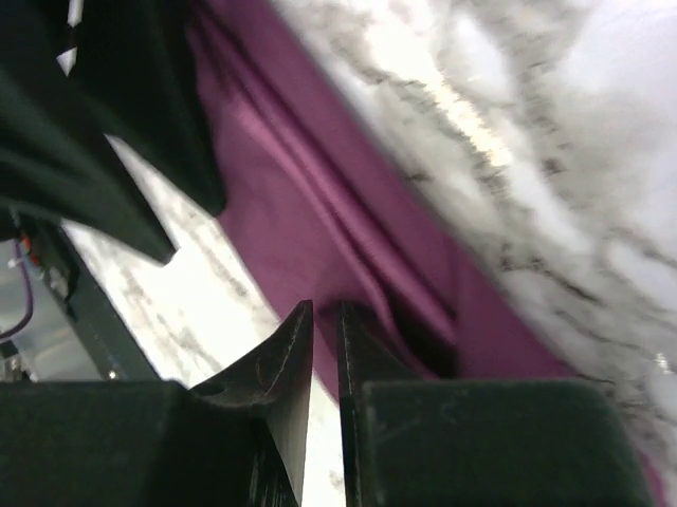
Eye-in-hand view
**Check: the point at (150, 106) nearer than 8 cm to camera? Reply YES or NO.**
NO.

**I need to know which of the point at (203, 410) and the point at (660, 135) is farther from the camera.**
The point at (660, 135).

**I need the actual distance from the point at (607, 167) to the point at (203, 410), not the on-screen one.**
9.6 cm.

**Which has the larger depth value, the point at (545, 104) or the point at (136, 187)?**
The point at (136, 187).

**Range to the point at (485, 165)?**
10.9 cm.

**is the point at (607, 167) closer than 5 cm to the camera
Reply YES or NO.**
NO.

